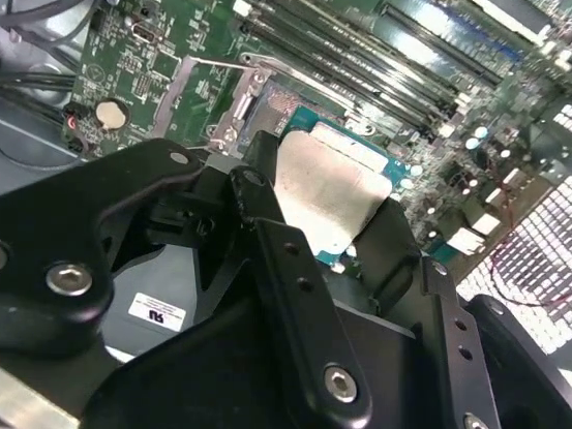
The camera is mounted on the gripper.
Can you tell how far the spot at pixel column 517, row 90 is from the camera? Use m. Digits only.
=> 0.263
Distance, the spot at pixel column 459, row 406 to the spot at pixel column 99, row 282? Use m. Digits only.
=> 0.063
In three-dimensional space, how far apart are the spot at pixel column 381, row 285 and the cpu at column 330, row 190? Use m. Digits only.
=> 0.037
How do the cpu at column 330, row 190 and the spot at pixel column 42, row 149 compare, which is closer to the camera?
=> cpu at column 330, row 190
